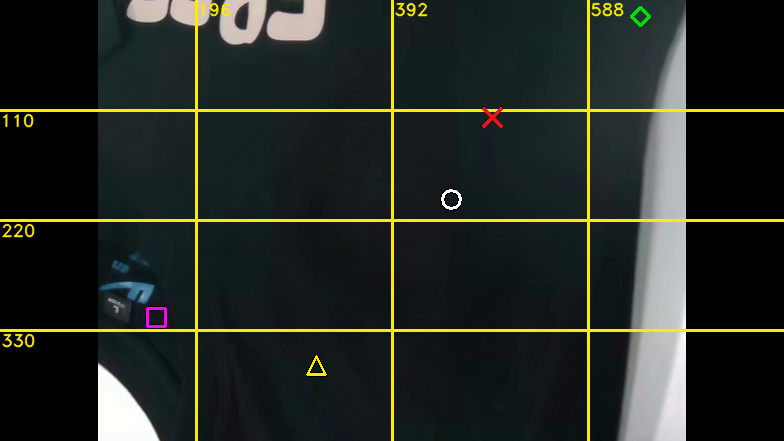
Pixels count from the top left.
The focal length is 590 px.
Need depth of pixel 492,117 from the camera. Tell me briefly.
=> Maybe 233 millimetres.
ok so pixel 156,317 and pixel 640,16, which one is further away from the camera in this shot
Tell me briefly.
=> Pixel 156,317 is more distant.
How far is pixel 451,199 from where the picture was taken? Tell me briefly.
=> Its depth is about 236 millimetres.
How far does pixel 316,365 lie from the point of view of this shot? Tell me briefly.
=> Close to 257 millimetres.
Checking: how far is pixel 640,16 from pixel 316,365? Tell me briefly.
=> It's about 186 millimetres.
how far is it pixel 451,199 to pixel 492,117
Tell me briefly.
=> ~36 millimetres
